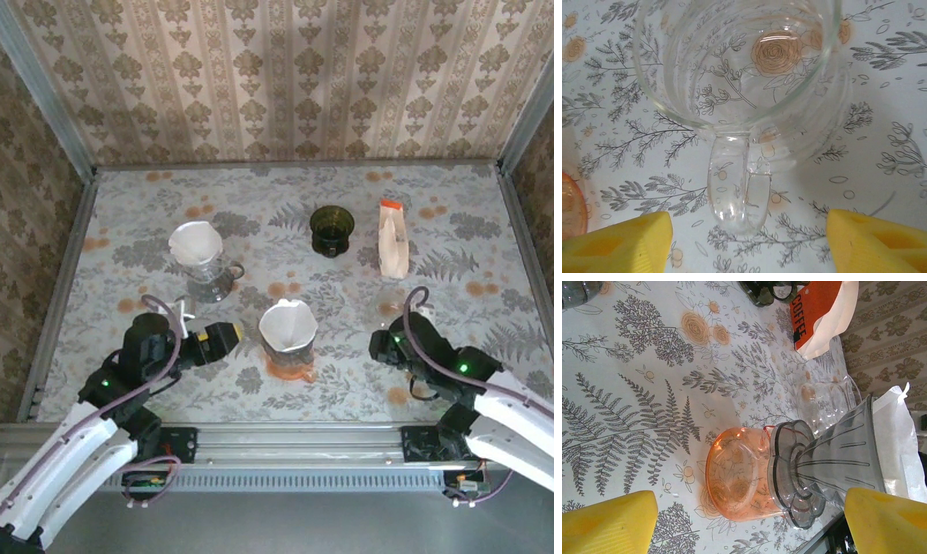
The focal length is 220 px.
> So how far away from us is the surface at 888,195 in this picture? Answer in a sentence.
In this image, the depth of the surface at 888,195 is roughly 13.8 centimeters.
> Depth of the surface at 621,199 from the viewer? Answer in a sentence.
From where the picture was taken, the surface at 621,199 is about 19.4 centimeters away.
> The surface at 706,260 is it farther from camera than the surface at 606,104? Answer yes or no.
No.
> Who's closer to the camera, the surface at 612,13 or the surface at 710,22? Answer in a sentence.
Measured from the camera, the closer of the surface at 612,13 and the surface at 710,22 is the surface at 710,22.
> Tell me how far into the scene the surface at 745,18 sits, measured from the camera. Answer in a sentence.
The distance from the camera to the surface at 745,18 is 18.5 centimeters.
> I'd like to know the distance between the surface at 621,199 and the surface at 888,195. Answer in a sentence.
Going straight from the surface at 621,199 to the surface at 888,195 covers 20.7 centimeters.
